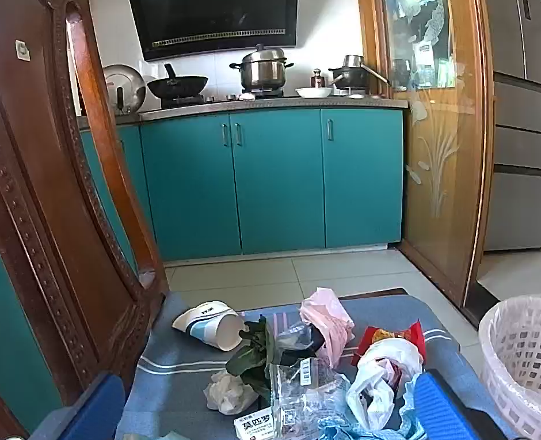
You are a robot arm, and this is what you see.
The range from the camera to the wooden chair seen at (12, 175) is 22.1 centimetres.
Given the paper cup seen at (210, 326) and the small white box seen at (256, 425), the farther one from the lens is the paper cup.
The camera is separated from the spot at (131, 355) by 34.0 centimetres.
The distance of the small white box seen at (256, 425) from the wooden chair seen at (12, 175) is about 31.3 centimetres.
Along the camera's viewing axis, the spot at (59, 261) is 26.4 centimetres out.
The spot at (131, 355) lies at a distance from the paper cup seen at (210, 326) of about 12.6 centimetres.
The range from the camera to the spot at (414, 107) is 157.1 centimetres.
